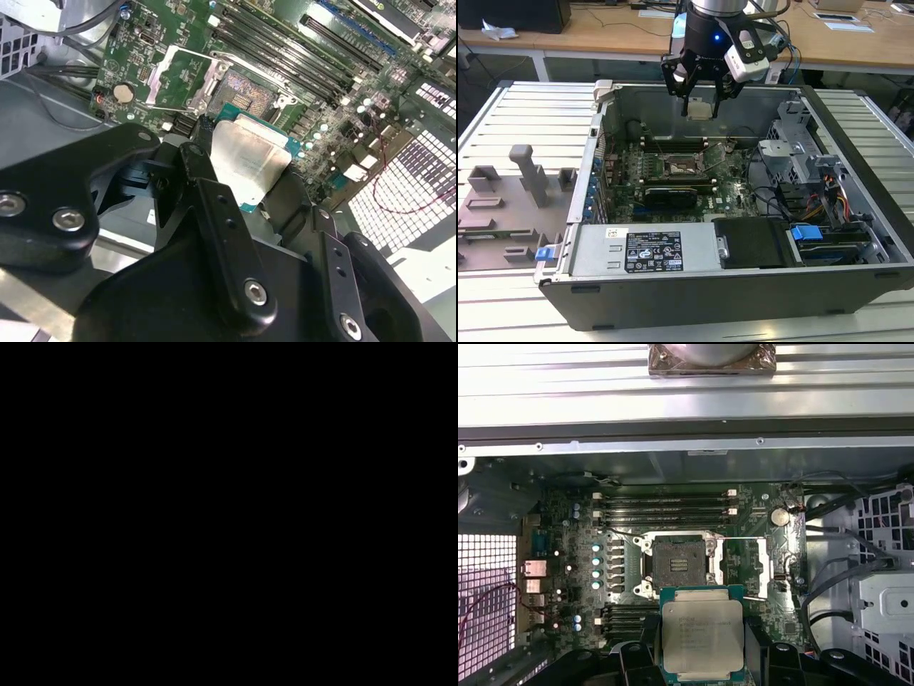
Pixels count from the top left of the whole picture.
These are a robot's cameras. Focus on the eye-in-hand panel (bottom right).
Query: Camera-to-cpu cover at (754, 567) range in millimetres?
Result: 314 mm
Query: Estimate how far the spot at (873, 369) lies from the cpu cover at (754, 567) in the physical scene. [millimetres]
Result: 281 mm
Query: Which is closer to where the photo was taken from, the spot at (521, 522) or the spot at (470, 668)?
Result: The spot at (470, 668)
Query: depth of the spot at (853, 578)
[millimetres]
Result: 240 mm
